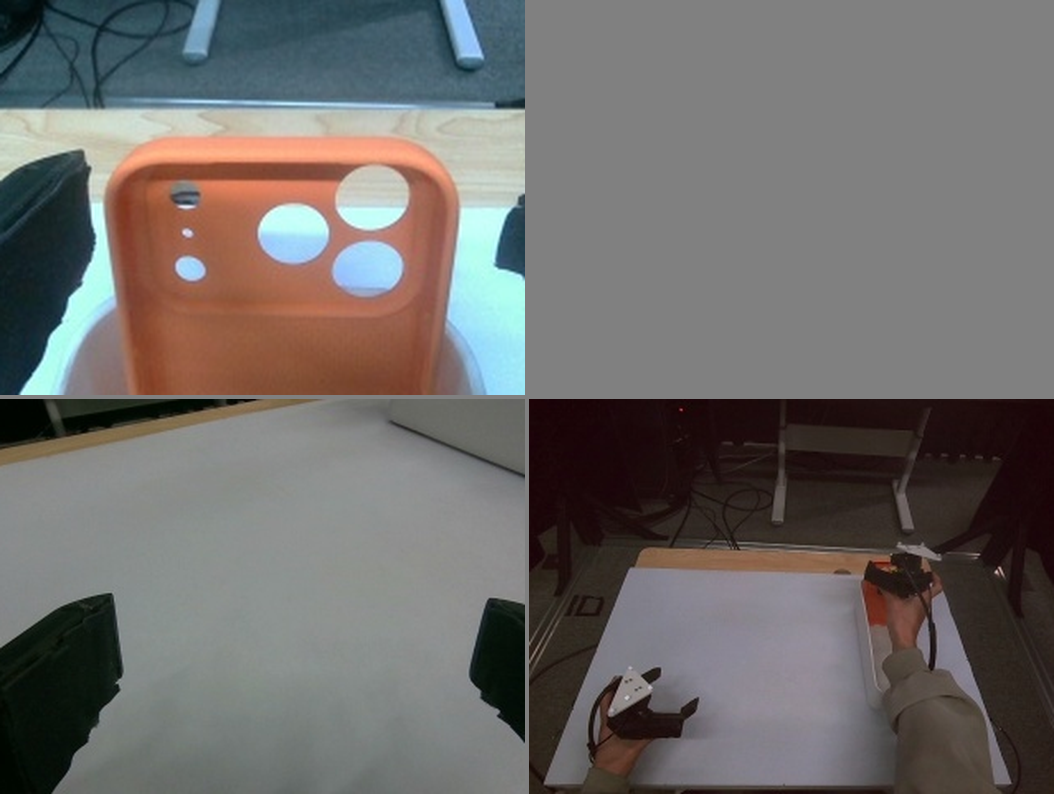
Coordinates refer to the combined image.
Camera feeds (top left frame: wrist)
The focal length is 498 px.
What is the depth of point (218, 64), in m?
1.41
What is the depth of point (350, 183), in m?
0.29
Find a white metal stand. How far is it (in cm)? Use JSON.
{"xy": [457, 14], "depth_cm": 146.6}
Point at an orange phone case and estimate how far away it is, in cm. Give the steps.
Location: (284, 277)
Edges: (115, 281), (448, 281)
Size in the image = 448 - 115 = 333 px
Actual size ≈ 7.4 cm
Distance from the camera = focal length · actual size / size in the image = 498 · 7.4 / 333 = 11.1 cm
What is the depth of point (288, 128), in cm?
33.4
